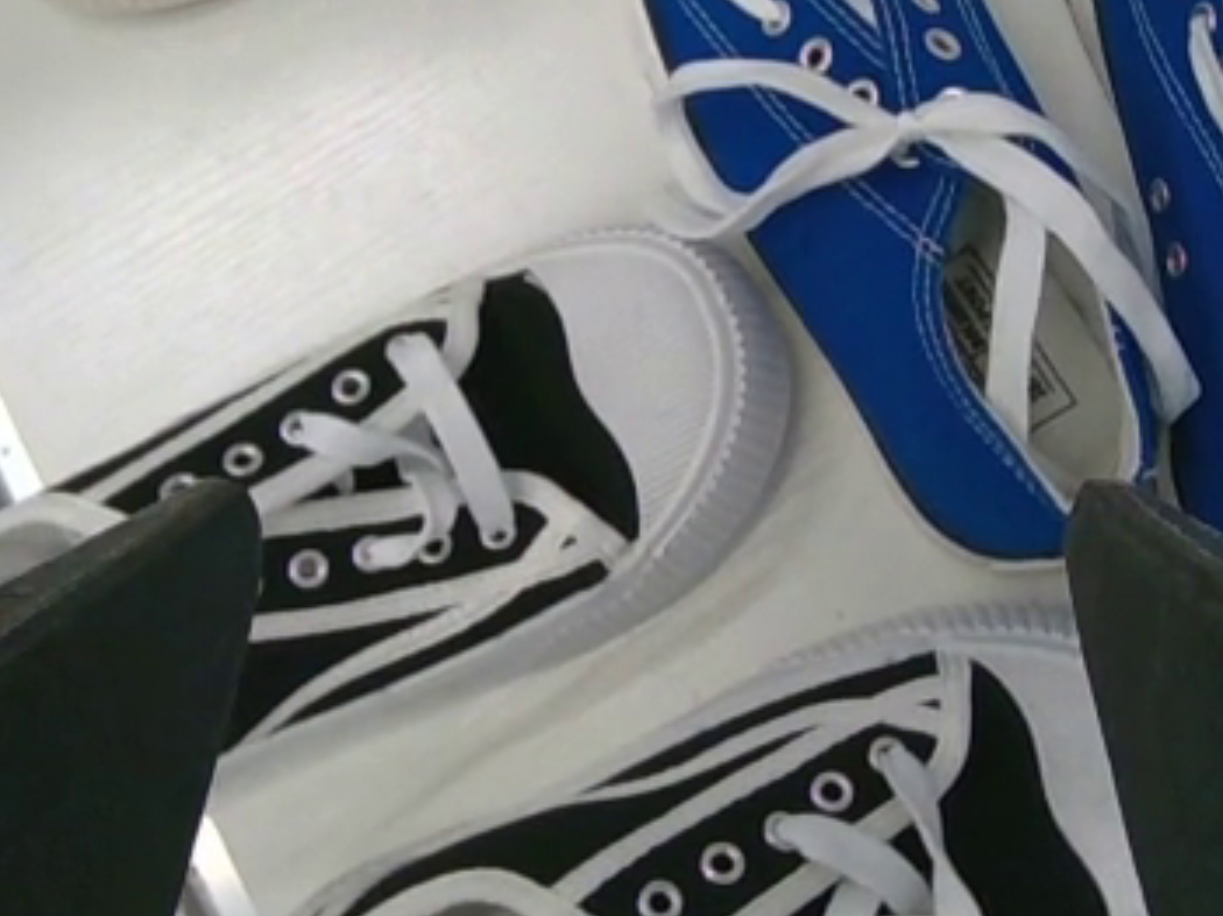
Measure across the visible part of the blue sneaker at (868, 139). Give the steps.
Actual size ≈ 8.3 cm
Opposite edges: (712, 235), (1011, 54)
Size in pixels = √((1011 − 712)² + (235 − 54)²) = 350 px
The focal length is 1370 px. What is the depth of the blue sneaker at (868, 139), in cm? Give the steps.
Distance from the camera = focal length × actual size / size in pixels = 1370 × 8.3 / 350 = 32.5 cm
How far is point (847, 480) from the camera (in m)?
0.37
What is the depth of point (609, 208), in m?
0.39
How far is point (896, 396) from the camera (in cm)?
32.1
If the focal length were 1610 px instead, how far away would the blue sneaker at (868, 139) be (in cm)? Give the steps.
Distance from the camera = focal length × actual size / size in pixels = 1610 × 8.3 / 350 = 38.2 cm
